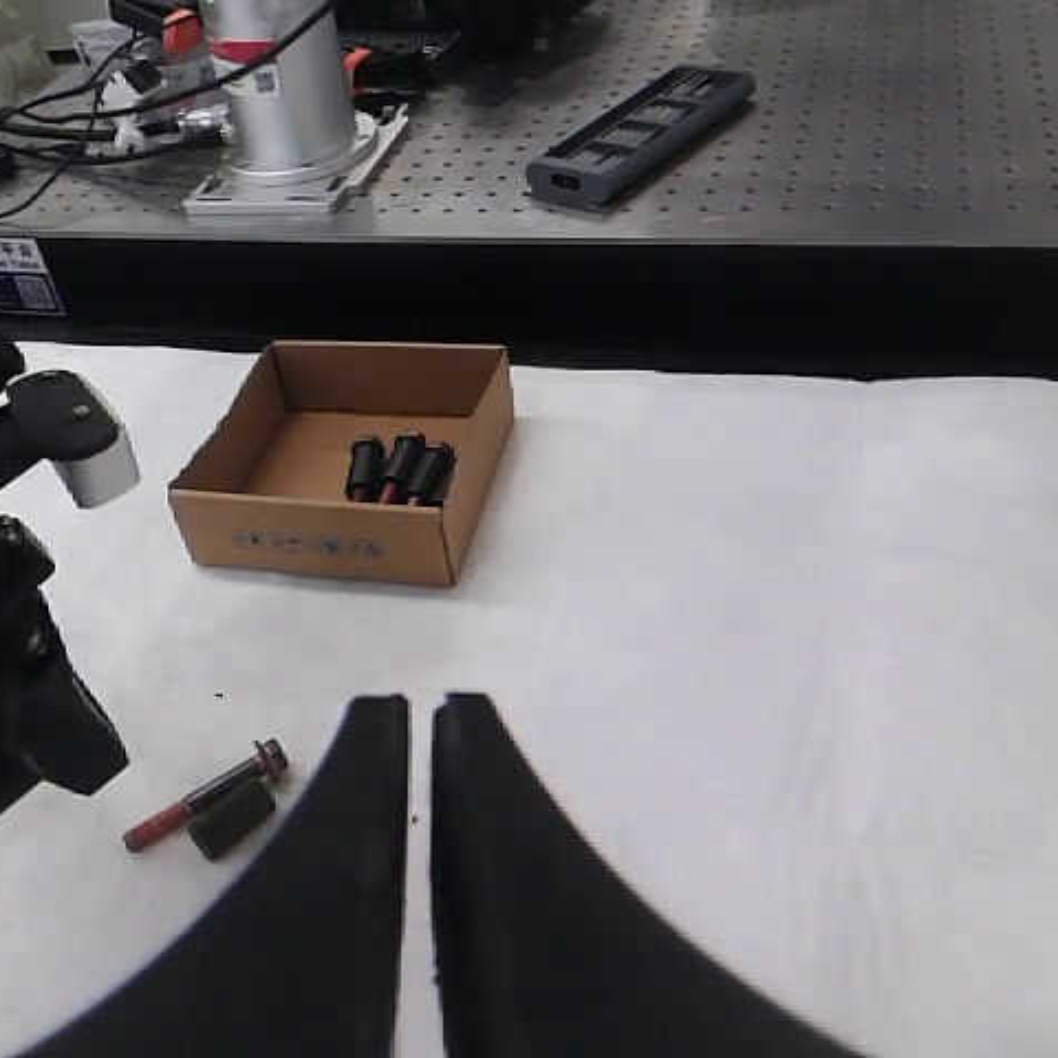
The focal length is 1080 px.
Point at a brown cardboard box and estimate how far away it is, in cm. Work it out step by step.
Location: (309, 541)
Edges: (202, 445), (497, 469)
Span in pixels = sqrt((497 - 202)**2 + (469 - 445)**2) = 296 px
True span ~ 16.0 cm
Distance from the camera = focal length * true span / span in pixels = 1080 * 16.0 / 296 = 58.4 cm
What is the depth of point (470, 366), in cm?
61.7
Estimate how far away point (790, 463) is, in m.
0.561
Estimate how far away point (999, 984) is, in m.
0.351
